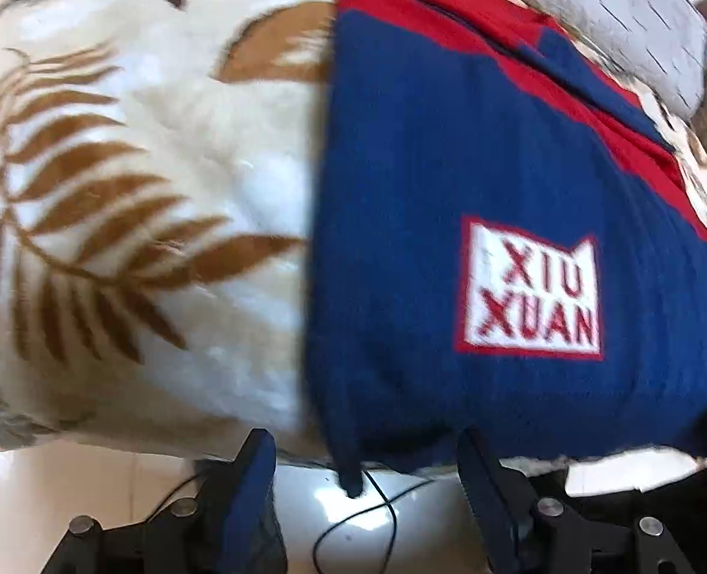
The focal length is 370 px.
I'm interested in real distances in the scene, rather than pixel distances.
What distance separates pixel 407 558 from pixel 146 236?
0.530 m

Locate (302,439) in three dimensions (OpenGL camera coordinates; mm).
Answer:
(-20, -56, -128)

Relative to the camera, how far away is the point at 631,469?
0.535m

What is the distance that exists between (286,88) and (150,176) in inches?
2.40

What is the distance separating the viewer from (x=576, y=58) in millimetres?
249

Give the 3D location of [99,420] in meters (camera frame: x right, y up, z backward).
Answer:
(-0.121, -0.058, -0.134)

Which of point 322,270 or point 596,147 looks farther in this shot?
point 596,147

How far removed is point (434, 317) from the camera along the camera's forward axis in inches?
4.28

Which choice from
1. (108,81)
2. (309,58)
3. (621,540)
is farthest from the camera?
(309,58)

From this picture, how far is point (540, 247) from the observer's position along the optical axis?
126mm

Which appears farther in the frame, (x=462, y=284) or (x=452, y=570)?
(x=452, y=570)

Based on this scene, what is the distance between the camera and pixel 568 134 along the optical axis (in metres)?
0.174

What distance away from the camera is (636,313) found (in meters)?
0.135

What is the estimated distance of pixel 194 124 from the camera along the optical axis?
4.24 inches

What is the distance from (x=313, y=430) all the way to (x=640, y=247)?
0.621 feet

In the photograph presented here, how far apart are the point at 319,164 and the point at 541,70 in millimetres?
239

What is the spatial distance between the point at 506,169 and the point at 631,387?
0.370 feet

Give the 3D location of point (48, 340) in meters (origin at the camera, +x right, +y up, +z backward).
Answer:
(-0.110, -0.014, -0.098)

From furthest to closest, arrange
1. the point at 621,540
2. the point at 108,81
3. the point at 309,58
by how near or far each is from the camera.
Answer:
1. the point at 309,58
2. the point at 108,81
3. the point at 621,540

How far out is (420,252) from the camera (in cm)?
11.2

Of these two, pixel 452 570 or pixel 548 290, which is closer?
pixel 548 290

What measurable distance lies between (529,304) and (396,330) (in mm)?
50

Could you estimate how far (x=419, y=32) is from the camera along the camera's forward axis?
17.2 centimetres
